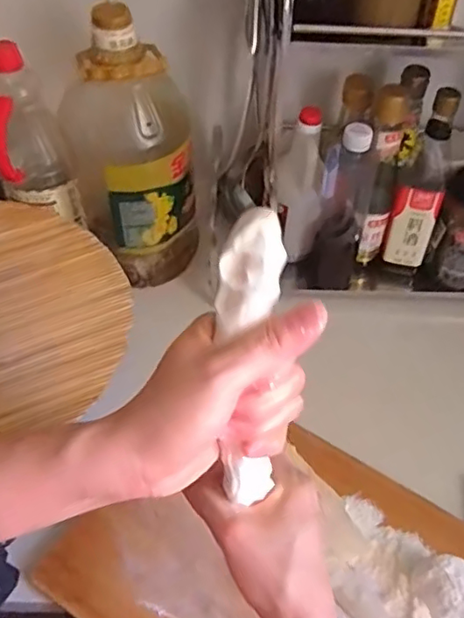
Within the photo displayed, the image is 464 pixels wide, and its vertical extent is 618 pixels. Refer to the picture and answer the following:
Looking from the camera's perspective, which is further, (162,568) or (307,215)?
(307,215)

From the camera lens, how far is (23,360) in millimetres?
637

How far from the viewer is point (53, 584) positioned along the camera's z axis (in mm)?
596

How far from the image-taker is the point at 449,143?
790 millimetres

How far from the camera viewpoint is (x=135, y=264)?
2.694ft

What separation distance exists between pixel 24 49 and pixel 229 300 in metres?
0.644

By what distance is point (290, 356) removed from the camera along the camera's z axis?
11.49 inches

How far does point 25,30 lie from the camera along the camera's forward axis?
782mm

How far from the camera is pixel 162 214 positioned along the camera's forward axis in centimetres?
76.8

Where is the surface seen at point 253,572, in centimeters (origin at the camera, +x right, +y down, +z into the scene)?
(1.4, 15.9, 34.2)

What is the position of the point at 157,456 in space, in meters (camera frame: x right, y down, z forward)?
(-0.037, 0.076, 0.296)

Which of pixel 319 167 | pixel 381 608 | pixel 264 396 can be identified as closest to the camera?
pixel 264 396

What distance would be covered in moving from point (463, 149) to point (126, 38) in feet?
1.468

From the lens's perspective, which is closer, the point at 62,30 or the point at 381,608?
the point at 381,608

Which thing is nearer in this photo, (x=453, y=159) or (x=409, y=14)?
(x=409, y=14)

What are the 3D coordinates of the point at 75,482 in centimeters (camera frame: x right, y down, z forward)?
(-8.1, 9.3, 30.8)

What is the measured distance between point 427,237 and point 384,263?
7.7 centimetres

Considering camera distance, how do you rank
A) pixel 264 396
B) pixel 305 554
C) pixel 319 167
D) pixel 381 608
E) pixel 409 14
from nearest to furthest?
pixel 264 396
pixel 305 554
pixel 381 608
pixel 409 14
pixel 319 167

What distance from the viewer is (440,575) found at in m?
0.541

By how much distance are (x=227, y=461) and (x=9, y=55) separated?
59.2 centimetres

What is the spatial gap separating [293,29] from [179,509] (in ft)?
1.718

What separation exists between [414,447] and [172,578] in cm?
56.5

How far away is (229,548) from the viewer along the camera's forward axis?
352mm
